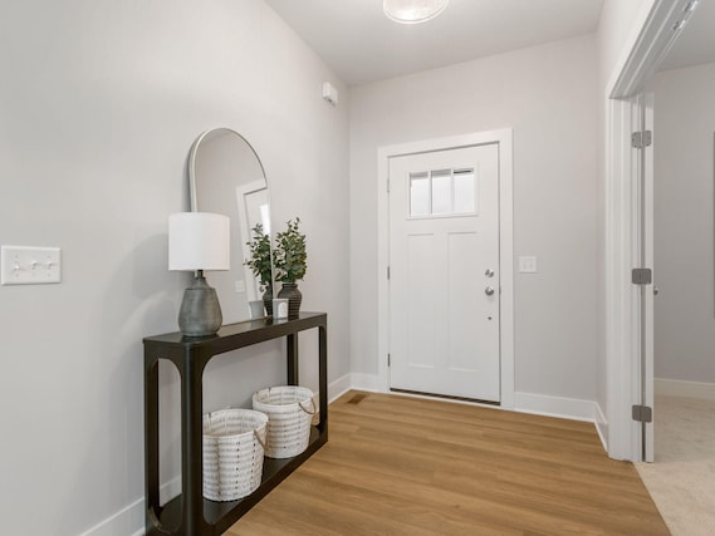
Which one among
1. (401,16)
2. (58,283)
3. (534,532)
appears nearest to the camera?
(58,283)

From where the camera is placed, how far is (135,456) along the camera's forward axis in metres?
1.59

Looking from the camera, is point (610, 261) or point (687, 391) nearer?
point (610, 261)

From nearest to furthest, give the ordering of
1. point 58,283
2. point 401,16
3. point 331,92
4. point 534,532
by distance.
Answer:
point 58,283
point 534,532
point 401,16
point 331,92

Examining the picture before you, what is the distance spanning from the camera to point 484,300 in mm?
3136

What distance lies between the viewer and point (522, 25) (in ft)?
9.02

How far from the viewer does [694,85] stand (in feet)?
10.8

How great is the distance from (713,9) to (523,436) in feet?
9.65

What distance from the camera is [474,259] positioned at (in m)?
3.16

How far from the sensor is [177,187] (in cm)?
181

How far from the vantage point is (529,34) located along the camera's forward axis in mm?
2851

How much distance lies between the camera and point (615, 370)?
2.25m

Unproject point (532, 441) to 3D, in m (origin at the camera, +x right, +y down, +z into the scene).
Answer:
(1.06, 1.06, 2.49)

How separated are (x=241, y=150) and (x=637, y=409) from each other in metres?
2.57

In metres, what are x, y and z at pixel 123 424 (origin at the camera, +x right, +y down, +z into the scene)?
(-0.92, 0.62, 1.54)

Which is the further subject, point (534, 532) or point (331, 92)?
point (331, 92)

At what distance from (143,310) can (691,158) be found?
160 inches

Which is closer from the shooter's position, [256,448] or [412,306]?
[256,448]

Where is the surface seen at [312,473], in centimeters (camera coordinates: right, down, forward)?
(-24, 106, 206)

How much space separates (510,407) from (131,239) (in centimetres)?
277

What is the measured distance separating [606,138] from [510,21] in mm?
1037

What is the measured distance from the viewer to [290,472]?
6.77 feet

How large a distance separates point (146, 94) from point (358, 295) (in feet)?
7.59
